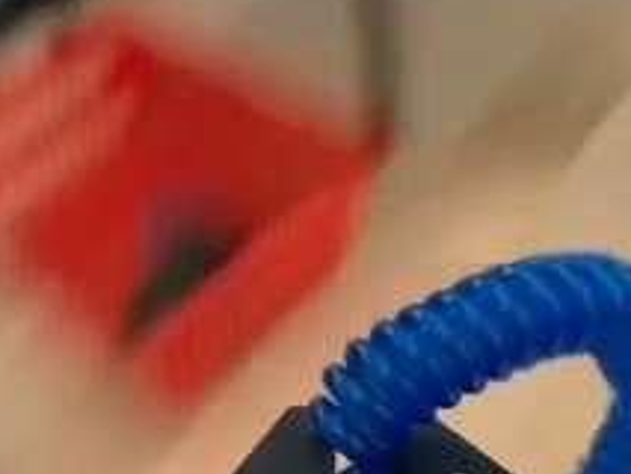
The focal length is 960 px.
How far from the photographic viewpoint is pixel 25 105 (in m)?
0.384

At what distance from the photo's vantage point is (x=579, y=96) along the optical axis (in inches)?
15.71

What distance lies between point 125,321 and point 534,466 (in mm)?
155

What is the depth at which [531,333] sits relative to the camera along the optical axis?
0.098 m

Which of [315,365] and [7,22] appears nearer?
[315,365]

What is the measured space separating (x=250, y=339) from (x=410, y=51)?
0.167m

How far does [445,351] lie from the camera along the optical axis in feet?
0.314

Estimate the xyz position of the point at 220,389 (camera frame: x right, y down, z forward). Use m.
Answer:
(-0.033, 0.053, 0.330)

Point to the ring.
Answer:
(354, 434)

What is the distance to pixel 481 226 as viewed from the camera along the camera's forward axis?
0.362 m

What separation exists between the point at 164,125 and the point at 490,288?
33.4 cm

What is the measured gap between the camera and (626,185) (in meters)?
0.366

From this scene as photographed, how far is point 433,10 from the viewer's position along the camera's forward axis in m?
0.449

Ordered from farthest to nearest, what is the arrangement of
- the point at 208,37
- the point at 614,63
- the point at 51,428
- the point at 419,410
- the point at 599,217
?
the point at 208,37
the point at 614,63
the point at 599,217
the point at 51,428
the point at 419,410

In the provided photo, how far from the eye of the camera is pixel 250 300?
0.315 m

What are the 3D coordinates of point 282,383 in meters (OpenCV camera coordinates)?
(-0.012, 0.051, 0.329)

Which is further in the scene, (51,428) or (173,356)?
(51,428)

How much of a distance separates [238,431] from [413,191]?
120 millimetres
